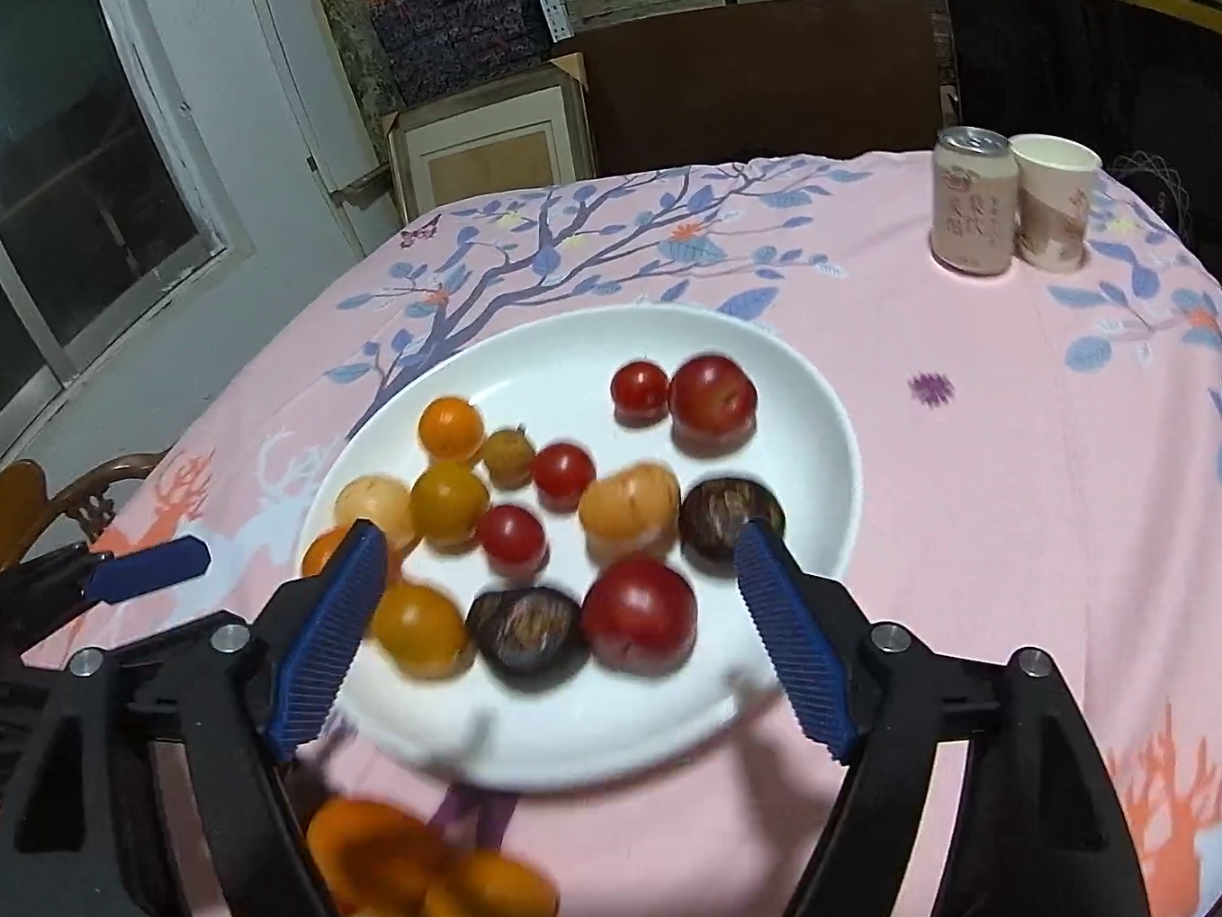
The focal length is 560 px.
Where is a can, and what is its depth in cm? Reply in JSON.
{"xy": [973, 164], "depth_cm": 25.8}
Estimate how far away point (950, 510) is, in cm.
18.9
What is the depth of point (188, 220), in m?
1.168
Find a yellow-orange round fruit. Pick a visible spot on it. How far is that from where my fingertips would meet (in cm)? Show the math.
Where the fingertips would meet: pixel (569, 534), depth ~ 12.9 cm
Yellow-orange round fruit: pixel (453, 432), depth ~ 28.0 cm
Ahead = object depth - fingertip depth = 28.0 - 12.9 = 15.1 cm
Right of the fingertips ~ -5.8 cm
Down from the fingertips ~ -1.0 cm
Straight-line distance = sqrt(ahead**2 + right**2 + down**2) = sqrt(15.1**2 + (-5.8)**2 + (-1.0)**2) = 16.2 cm
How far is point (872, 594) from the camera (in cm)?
17.8
